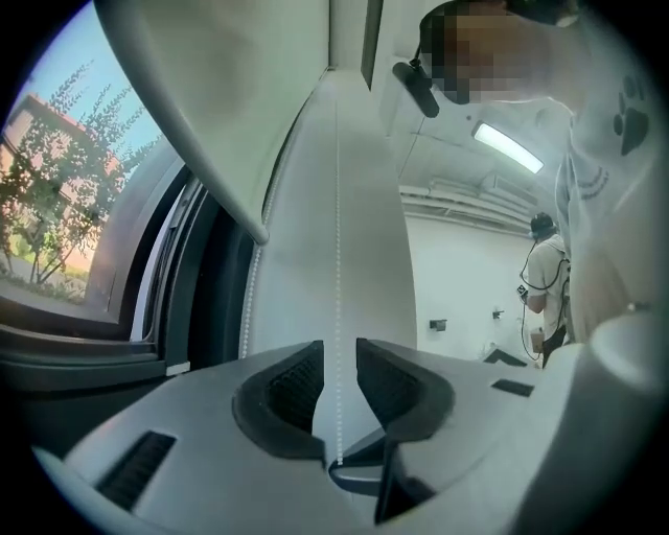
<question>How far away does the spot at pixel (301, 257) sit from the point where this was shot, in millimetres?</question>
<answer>224 millimetres</answer>
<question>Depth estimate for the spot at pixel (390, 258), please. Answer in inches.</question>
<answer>8.7 inches</answer>
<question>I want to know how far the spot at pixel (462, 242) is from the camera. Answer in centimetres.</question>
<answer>188.7 centimetres</answer>
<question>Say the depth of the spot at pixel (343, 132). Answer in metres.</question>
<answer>0.321 metres</answer>
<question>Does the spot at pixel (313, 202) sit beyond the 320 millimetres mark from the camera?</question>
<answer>No</answer>
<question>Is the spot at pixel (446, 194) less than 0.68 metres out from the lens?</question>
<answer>No</answer>
